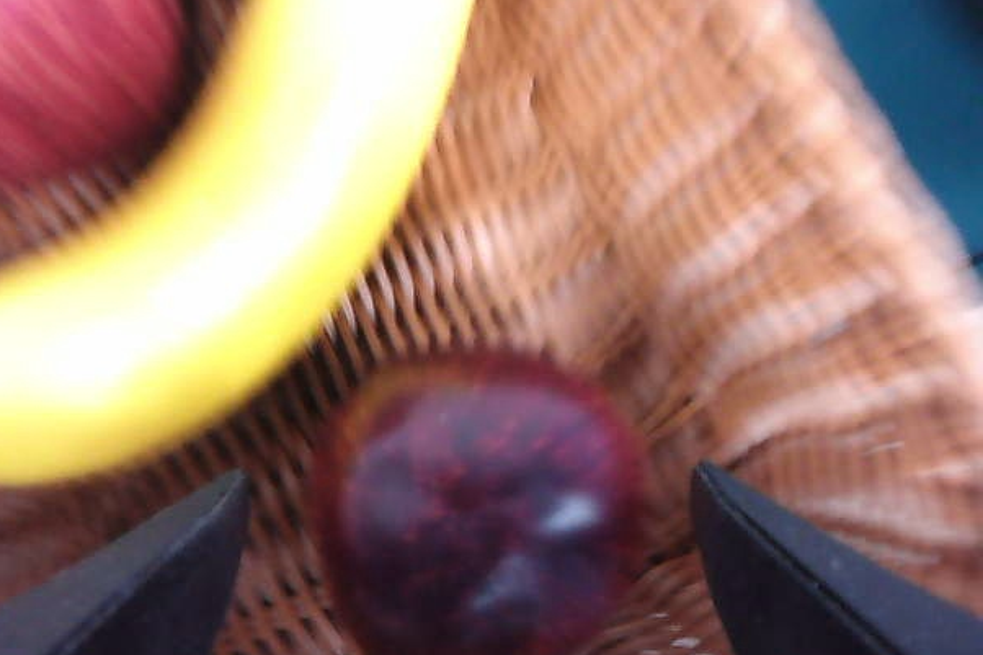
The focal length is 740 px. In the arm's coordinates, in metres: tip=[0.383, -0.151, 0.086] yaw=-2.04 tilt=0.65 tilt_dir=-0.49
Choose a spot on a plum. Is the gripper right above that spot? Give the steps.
Plum: pixel (477, 520)
Spot straight below the gripper: (478, 487)
Error right in the image ≈ 0.000 m
Error up in the image ≈ -0.006 m
Image right, in the arm's axes = (cos(yaw), sin(yaw)) = (cos(-2.04), sin(-2.04)) = (-0.452, -0.892)
Image up, in the arm's axes = (-sin(yaw), cos(yaw)) = (0.892, -0.452)
Move = error right × image right + error up × image up = 0.000 × (-0.452, -0.892) + (-0.006) × (0.892, -0.452) = (-0.005, 0.003) m
New position = tip + move = (0.383, -0.151) + (-0.005, 0.003) = (0.378, -0.148) m
Length of the move = √((-0.005)² + 0.003²) = 0.006 m
Lined up (within 0.02 m)? 0.006 < 0.02, so yes
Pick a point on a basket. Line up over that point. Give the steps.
Basket: pixel (722, 244)
Spot straight below the gripper: (478, 487)
Error right in the image ≈ 0.052 m
Error up in the image ≈ 0.050 m
Image right, in the arm's axes = (cos(yaw), sin(yaw)) = (cos(-2.04), sin(-2.04)) = (-0.452, -0.892)
Image up, in the arm's axes = (-sin(yaw), cos(yaw)) = (0.892, -0.452)
Move = error right × image right + error up × image up = 0.052 × (-0.452, -0.892) + 0.050 × (0.892, -0.452) = (0.021, -0.069) m
New position = tip + move = (0.383, -0.151) + (0.021, -0.069) = (0.404, -0.220) m
Length of the move = √(0.021² + (-0.069)²) = 0.072 m
Lined up to begin with (within 0.02 m)? 0.072 ≥ 0.02, so no
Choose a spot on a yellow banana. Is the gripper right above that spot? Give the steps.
Yellow banana: pixel (214, 244)
Spot straight below the gripper: (478, 487)
Error right in the image ≈ -0.048 m
Error up in the image ≈ 0.044 m
Image right, in the arm's axes = (cos(yaw), sin(yaw)) = (cos(-2.04), sin(-2.04)) = (-0.452, -0.892)
Image up, in the arm's axes = (-sin(yaw), cos(yaw)) = (0.892, -0.452)
Move = error right × image right + error up × image up = -0.048 × (-0.452, -0.892) + 0.044 × (0.892, -0.452) = (0.061, 0.023) m
New position = tip + move = (0.383, -0.151) + (0.061, 0.023) = (0.444, -0.128) m
Length of the move = √(0.061² + 0.023²) = 0.065 m
Lined up (within 0.02 m)? 0.065 ≥ 0.02, so no
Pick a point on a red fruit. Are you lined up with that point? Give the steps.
Red fruit: pixel (36, 49)
Spot straight below the gripper: (478, 487)
Error right in the image ≈ -0.076 m
Error up in the image ≈ 0.074 m
Image right, in the arm's axes = (cos(yaw), sin(yaw)) = (cos(-2.04), sin(-2.04)) = (-0.452, -0.892)
Image up, in the arm's axes = (-sin(yaw), cos(yaw)) = (0.892, -0.452)
Move = error right × image right + error up × image up = -0.076 × (-0.452, -0.892) + 0.074 × (0.892, -0.452) = (0.100, 0.034) m
New position = tip + move = (0.383, -0.151) + (0.100, 0.034) = (0.483, -0.117) m
Length of the move = √(0.100² + 0.034²) = 0.106 m
Lined up (within 0.02 m)? 0.106 ≥ 0.02, so no
